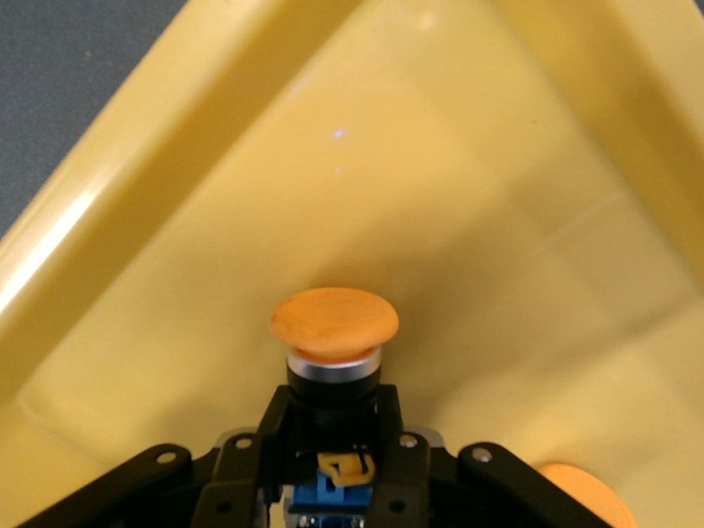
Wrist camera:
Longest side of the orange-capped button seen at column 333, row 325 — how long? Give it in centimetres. 3.8 cm
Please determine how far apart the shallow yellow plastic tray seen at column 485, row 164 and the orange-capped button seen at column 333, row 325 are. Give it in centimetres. 7.0 cm
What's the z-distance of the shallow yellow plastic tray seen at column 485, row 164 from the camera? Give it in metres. 0.135 m
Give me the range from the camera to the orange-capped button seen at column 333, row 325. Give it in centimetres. 12.4 cm
